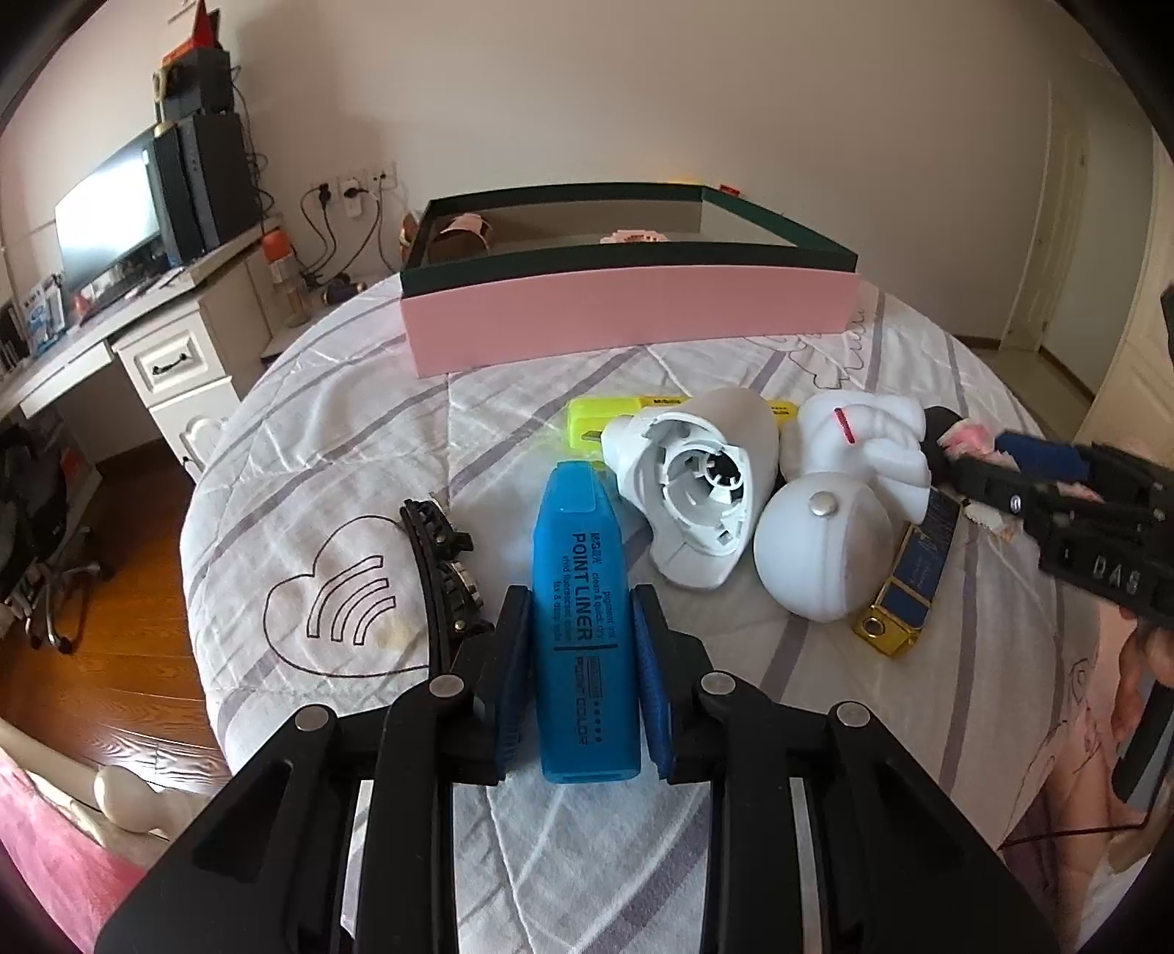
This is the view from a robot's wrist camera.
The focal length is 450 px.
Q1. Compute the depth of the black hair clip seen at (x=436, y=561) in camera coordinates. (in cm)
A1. Roughly 12.9 centimeters.

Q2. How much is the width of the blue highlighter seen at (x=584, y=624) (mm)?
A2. Around 24 millimeters, I'd say.

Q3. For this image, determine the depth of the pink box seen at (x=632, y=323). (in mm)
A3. It's roughly 226 millimeters from the lens.

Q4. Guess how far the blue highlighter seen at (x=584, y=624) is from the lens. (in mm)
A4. It's about 105 millimeters away.

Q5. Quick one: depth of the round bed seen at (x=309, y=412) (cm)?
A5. Somewhere near 19.6 centimeters.

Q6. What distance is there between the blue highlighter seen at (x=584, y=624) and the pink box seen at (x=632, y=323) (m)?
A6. Best guess: 0.171 meters.

